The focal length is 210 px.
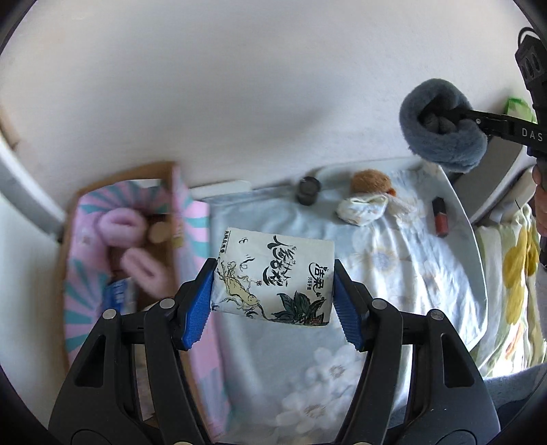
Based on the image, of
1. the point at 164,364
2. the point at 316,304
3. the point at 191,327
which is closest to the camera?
the point at 164,364

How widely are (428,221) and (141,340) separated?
0.438 meters

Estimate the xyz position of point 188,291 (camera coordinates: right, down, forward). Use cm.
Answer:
(-3.8, 3.0, 8.7)

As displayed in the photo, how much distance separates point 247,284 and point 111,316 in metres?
0.068

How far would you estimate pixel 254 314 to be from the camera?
97mm

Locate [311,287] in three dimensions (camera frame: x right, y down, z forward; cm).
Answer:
(2.0, 3.2, 10.3)

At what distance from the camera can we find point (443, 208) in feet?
1.049

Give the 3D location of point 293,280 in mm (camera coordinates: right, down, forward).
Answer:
(11, 29, 105)

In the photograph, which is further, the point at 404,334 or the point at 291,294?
the point at 291,294

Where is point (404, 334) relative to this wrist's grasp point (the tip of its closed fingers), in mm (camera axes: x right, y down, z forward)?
(52, 8, -69)

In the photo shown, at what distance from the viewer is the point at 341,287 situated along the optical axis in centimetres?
9.3

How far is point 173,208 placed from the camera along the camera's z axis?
21.9 cm

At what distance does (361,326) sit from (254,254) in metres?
0.065

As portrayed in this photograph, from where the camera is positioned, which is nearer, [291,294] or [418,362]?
[418,362]

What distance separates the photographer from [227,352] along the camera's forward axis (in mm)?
226

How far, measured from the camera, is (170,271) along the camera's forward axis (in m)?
0.242

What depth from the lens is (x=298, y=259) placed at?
0.110 metres

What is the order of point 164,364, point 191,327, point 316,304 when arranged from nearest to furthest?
point 164,364 → point 191,327 → point 316,304

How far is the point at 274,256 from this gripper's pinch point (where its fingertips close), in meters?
0.026

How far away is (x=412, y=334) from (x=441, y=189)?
0.424 m

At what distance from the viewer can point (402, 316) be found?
0.226 feet

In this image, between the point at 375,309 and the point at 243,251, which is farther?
the point at 243,251

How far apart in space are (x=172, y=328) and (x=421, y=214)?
417mm

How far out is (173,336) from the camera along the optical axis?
62 millimetres

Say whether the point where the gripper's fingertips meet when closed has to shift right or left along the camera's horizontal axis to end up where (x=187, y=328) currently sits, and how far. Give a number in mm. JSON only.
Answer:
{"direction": "left", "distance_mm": 32}
